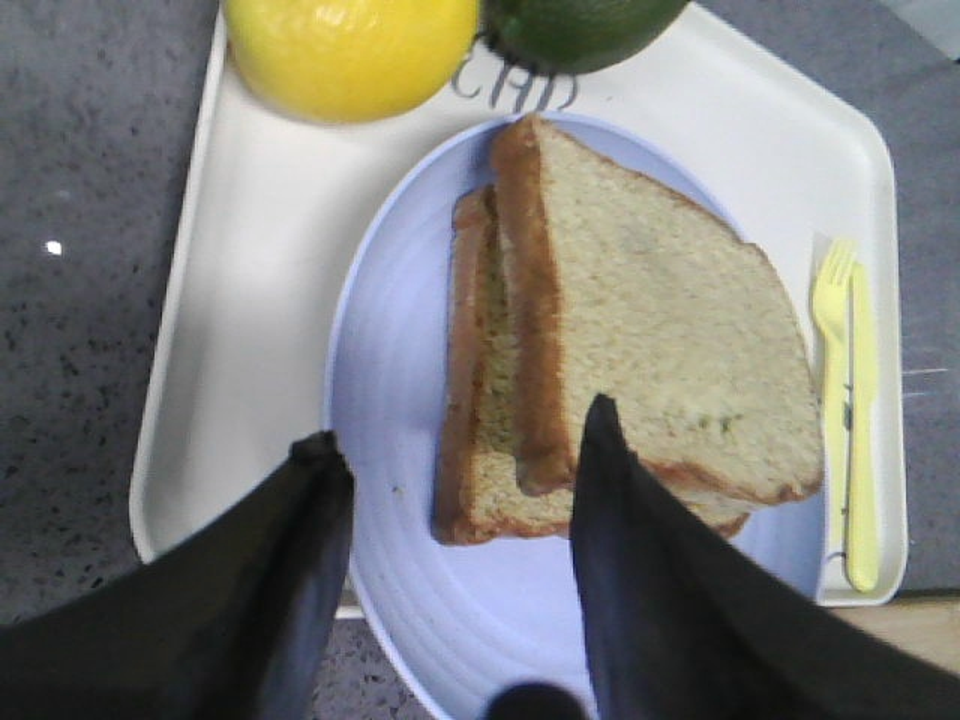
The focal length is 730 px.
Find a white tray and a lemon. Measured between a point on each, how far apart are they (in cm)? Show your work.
White tray: at (285, 194), depth: about 23.2 cm
Lemon: at (335, 60), depth: about 20.0 cm
Offset in the image plane: about 3.7 cm
Depth offset = 23.2 - 20.0 = 3.2 cm
Straight-line distance = sqrt(offset in the image plane^2 + depth offset^2) = sqrt(3.7^2 + 3.2^2) = 4.9 cm
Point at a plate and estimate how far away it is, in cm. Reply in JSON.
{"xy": [474, 621], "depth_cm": 23.0}
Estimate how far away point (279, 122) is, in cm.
23.3
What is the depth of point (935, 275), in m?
0.482
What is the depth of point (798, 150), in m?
0.401
